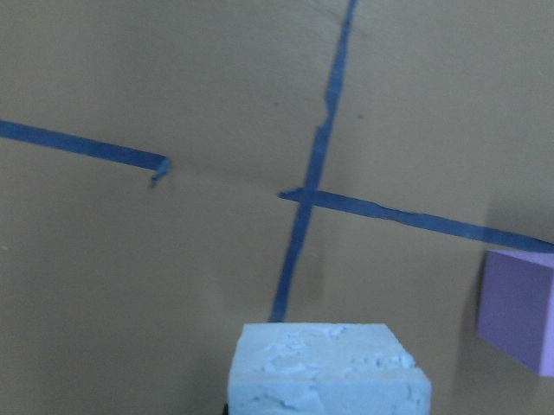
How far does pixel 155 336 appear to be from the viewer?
0.828 ft

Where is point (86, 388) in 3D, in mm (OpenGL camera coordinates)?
(-120, -115, -250)

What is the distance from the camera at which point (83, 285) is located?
0.807ft

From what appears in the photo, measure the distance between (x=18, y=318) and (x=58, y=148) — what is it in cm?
10.7

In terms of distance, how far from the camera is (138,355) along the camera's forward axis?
252mm

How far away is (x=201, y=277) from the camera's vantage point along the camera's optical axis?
0.252 m

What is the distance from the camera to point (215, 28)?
24.6cm

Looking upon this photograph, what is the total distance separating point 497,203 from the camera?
27.2 cm

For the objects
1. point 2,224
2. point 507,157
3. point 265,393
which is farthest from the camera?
point 507,157

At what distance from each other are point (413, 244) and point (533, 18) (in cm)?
17.2

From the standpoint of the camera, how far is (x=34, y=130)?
23.8 centimetres

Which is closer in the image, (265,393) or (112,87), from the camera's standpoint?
(265,393)

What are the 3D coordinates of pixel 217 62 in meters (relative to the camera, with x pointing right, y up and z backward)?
(-0.037, 0.089, -0.247)

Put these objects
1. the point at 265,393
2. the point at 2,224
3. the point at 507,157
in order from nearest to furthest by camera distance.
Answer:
the point at 265,393, the point at 2,224, the point at 507,157

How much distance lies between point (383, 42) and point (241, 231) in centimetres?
15.1

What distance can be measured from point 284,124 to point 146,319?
5.92 inches

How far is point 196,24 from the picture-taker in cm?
24.5

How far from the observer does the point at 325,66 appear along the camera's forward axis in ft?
0.834

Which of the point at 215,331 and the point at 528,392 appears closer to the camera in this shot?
the point at 215,331

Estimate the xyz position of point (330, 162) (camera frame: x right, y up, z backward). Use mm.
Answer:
(33, 28, -257)

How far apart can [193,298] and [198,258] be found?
1.01 inches

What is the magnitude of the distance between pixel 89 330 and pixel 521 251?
0.953 ft

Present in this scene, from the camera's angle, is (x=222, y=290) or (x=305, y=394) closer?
(x=305, y=394)
